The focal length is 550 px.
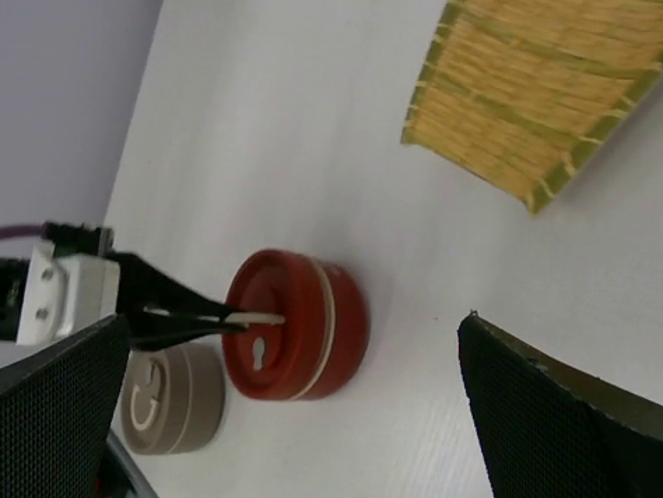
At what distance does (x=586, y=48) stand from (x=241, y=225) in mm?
369

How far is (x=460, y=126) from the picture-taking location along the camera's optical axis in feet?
1.191

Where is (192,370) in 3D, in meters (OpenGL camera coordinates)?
(-0.136, -0.118, -0.529)

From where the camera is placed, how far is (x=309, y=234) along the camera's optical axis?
1.619ft

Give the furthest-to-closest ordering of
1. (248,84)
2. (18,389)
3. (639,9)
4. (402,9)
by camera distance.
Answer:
(248,84)
(402,9)
(639,9)
(18,389)

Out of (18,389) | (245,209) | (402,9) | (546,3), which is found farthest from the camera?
(245,209)

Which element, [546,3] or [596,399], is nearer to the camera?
[596,399]

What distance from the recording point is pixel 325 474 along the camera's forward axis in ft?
1.393

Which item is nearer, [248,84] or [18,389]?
[18,389]

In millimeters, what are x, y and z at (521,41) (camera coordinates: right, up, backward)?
(121, 133, -355)

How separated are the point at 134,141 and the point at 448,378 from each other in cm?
69.7

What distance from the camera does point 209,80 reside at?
710mm

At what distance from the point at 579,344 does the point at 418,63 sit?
0.246 metres

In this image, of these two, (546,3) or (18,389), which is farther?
(546,3)

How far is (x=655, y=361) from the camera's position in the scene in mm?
275

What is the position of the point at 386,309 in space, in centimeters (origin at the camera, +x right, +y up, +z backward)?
(4.1, -4.5, -41.0)

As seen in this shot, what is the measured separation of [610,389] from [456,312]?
0.889ft

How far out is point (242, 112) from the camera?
62.7 centimetres

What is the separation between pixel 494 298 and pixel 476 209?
62mm

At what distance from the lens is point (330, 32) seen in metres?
0.528

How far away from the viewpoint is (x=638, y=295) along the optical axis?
0.941ft

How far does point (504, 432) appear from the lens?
4.67 inches

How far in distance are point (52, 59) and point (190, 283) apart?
1.659ft
